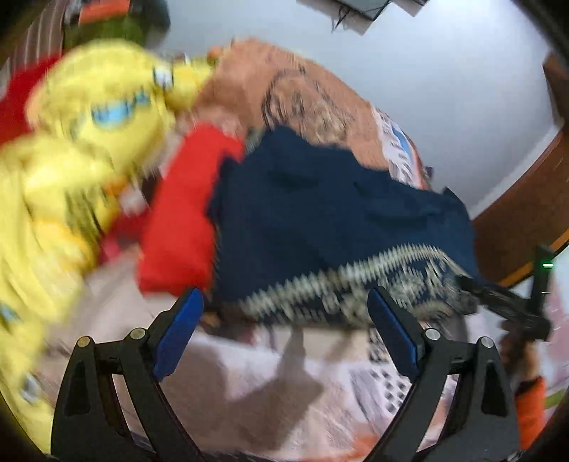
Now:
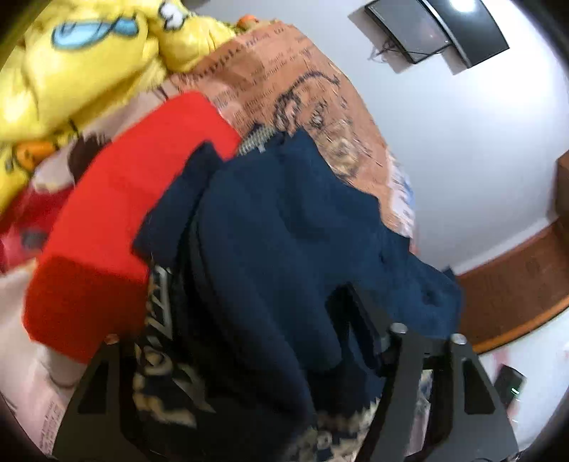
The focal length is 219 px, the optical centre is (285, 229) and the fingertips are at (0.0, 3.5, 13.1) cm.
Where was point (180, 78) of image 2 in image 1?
[187, 116]
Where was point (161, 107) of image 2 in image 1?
[184, 144]
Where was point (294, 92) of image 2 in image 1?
[271, 95]
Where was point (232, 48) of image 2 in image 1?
[214, 81]
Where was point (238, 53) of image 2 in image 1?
[220, 83]
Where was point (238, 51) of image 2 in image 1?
[219, 82]
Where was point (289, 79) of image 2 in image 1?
[264, 86]
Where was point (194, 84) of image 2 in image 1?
[197, 117]
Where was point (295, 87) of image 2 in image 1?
[271, 90]
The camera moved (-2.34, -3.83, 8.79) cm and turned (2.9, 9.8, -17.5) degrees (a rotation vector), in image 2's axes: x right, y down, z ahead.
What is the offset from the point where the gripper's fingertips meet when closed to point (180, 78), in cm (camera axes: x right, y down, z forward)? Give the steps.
In image 1: (187, 116)
Lens distortion: too large to triangulate
Estimated depth ≈ 19.0 cm
Right of the camera ≈ -12.3 cm
Down from the camera ≈ -17.7 cm
From the fingertips = (right, down, depth) - fingertips = (-12.3, -17.7, 19.0) - (0.0, 3.5, 13.1) = (-12.3, -21.2, 5.9) cm
If I closed now, would that point be between the fingertips? no
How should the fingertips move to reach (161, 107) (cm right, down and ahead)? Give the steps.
In image 1: (184, 144)
Lens distortion: too large to triangulate
Estimated depth ≈ 13.5 cm
Right of the camera ≈ -9.9 cm
Down from the camera ≈ -9.8 cm
From the fingertips = (right, down, depth) - fingertips = (-9.9, -9.8, 13.5) - (0.0, 3.5, 13.1) = (-9.9, -13.3, 0.4) cm
If I closed now, would that point be between the fingertips? no
